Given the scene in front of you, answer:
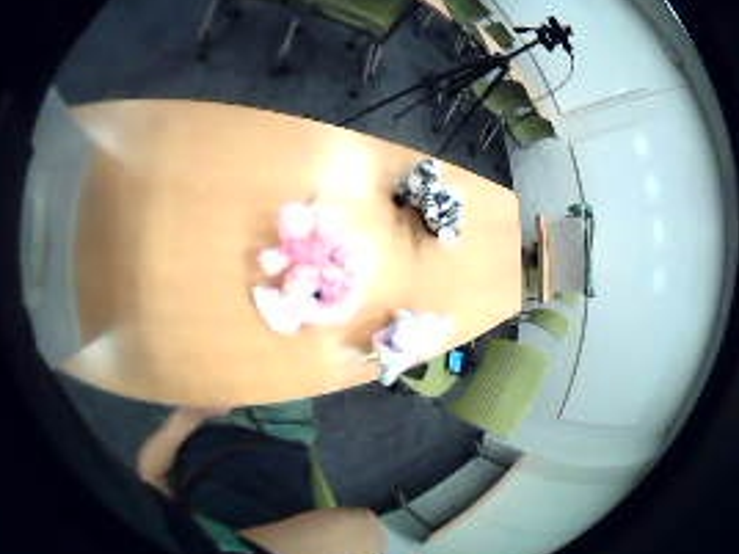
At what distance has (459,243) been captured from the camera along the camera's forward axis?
1.559 feet

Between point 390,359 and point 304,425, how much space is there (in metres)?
0.354

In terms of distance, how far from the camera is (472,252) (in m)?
0.508

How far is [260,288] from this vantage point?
240 mm

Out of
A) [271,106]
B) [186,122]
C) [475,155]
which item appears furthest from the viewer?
[475,155]

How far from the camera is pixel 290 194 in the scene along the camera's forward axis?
0.881ft

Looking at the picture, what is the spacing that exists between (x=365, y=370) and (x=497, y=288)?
0.491m

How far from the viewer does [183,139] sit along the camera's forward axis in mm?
174

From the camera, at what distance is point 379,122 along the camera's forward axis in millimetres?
1175

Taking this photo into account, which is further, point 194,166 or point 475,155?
point 475,155

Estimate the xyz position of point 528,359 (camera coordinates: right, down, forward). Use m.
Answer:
(0.788, 0.429, 0.857)

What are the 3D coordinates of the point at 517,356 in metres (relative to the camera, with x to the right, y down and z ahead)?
(0.748, 0.421, 0.903)

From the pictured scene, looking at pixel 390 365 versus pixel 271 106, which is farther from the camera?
pixel 271 106

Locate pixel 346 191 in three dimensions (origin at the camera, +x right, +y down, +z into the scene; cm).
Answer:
(-3.6, -13.6, 31.3)

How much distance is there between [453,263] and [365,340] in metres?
0.268

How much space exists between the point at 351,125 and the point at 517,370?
164.9 centimetres

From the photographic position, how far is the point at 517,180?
2241 mm

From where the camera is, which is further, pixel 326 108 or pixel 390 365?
pixel 326 108

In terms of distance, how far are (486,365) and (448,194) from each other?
3.371ft

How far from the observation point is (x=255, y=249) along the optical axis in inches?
9.78

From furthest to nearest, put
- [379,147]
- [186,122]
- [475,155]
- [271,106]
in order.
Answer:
1. [475,155]
2. [271,106]
3. [379,147]
4. [186,122]

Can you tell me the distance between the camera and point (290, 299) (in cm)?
23.3

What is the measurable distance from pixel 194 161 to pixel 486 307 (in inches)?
28.58
